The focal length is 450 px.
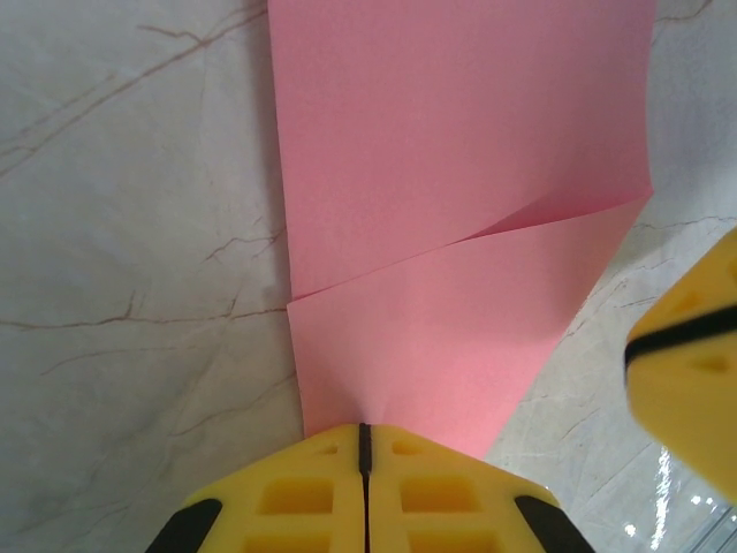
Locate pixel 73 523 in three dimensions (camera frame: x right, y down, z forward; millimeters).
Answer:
(-45, 38, 69)

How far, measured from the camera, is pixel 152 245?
6.4 cm

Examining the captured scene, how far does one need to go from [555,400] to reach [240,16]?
0.394 ft

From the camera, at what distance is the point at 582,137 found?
0.103 metres

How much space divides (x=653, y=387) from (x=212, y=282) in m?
0.079

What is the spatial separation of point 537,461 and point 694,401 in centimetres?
6.7

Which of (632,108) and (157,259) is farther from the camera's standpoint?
(632,108)

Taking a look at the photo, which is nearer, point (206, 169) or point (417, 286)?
point (206, 169)

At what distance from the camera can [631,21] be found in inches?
3.96

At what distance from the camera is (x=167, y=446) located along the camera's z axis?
74 millimetres

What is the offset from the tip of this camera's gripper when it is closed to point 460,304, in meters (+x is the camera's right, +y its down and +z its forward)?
(0.020, -0.029, 0.004)

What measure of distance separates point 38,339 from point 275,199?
38mm

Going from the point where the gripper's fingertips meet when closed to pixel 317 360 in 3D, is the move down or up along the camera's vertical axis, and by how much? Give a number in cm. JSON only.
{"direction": "up", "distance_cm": 2.0}

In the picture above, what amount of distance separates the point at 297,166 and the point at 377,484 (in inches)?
1.95

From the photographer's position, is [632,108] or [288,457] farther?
[632,108]

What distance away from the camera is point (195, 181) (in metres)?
0.065

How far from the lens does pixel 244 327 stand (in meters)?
0.075

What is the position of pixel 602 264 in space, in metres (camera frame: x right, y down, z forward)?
(0.065, -0.004, 0.121)

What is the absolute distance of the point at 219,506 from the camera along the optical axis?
6.1cm

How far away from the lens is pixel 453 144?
8.5cm

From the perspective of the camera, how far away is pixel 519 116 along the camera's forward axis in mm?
92

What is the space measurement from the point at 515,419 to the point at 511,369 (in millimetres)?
17

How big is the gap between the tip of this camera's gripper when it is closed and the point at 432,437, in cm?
1.9

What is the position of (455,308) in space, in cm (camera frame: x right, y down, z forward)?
(2.0, 0.6, 9.6)

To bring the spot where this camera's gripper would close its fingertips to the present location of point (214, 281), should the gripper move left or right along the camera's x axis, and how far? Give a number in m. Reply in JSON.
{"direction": "left", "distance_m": 0.024}
